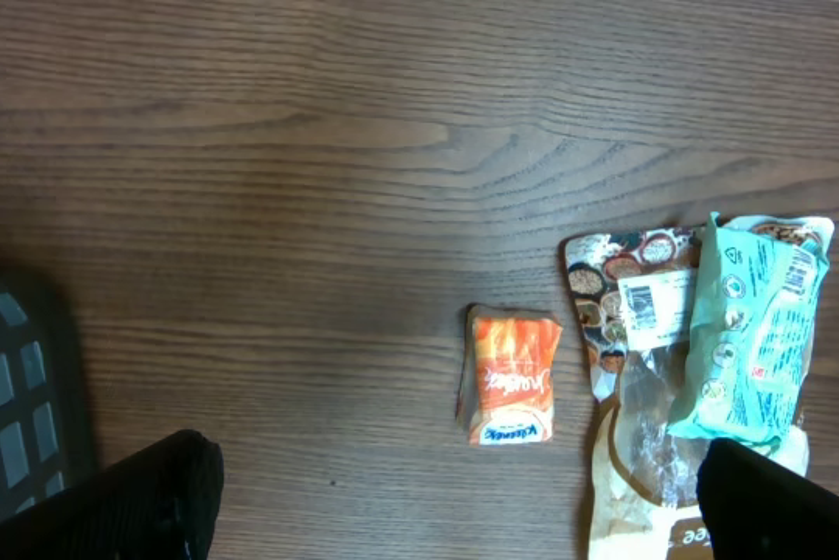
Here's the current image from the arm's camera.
How far in front of the end effector tip, along its axis, is the orange packet near (513, 336), in inches? Roughly is fine. 6 inches ahead.
left or right for the teal snack bag near (762, 265) The answer is right.
In the direction the gripper is pointing, how far off is the teal snack bag near (762, 265), in inches? Roughly is fine. Looks like 7 inches.
